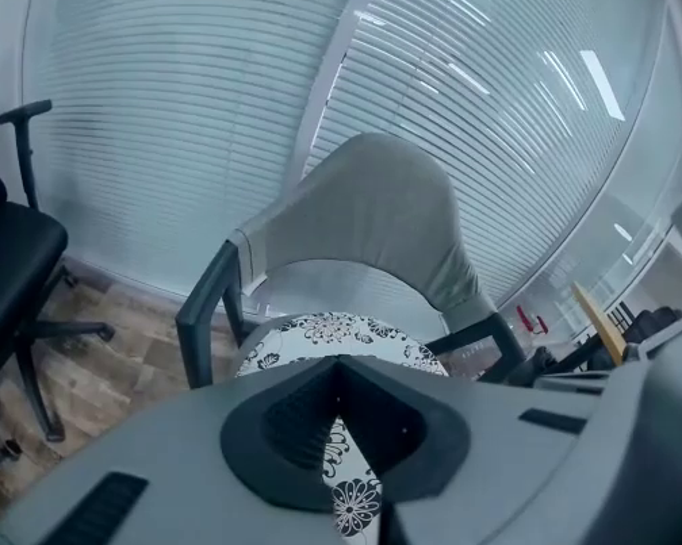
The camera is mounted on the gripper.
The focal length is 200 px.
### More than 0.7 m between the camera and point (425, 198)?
no

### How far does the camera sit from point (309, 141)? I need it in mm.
Somewhere near 392 mm.

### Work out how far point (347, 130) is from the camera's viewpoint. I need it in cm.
Roughly 38.5 cm from the viewpoint.

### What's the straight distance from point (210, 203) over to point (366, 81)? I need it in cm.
About 47.9 cm, straight-line.

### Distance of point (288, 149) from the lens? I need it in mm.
Point (288, 149) sits about 403 mm away.

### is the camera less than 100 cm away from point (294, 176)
yes

